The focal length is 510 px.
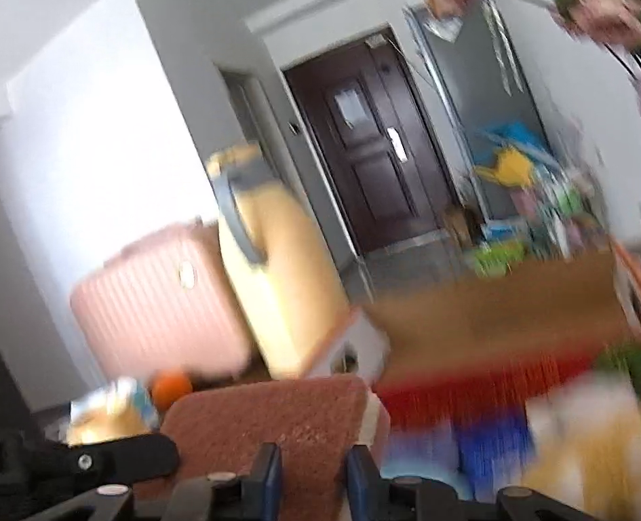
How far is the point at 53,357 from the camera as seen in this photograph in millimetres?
3727

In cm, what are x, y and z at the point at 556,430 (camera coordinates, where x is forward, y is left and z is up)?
(29.8, -15.9, -10.9)

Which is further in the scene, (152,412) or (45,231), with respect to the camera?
(45,231)

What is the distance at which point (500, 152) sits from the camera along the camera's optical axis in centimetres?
269.6

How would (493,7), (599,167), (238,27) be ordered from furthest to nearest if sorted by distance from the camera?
(238,27) > (493,7) > (599,167)

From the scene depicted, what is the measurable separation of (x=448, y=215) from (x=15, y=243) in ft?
11.83

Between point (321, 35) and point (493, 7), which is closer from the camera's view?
point (493, 7)

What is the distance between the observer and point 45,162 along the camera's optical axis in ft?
10.66

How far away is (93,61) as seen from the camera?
9.708 ft

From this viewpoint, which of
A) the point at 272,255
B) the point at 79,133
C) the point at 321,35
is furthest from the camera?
the point at 321,35

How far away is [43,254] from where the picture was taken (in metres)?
3.47

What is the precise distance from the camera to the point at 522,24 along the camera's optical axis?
2.25 metres

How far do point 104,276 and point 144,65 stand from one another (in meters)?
2.59

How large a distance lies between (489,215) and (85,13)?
118.28 inches

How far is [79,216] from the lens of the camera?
10.774 ft

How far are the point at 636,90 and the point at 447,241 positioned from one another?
13.532 ft

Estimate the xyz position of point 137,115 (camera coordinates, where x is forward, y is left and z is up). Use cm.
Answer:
(298.2, 114.5, 94.9)

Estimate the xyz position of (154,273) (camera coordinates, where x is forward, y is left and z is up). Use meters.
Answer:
(0.742, 0.252, -0.015)

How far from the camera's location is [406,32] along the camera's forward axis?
14.533 feet

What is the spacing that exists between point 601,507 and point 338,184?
16.062ft

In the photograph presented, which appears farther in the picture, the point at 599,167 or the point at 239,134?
the point at 239,134

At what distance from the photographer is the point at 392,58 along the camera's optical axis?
456.4 centimetres

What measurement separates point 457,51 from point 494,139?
67.7 centimetres
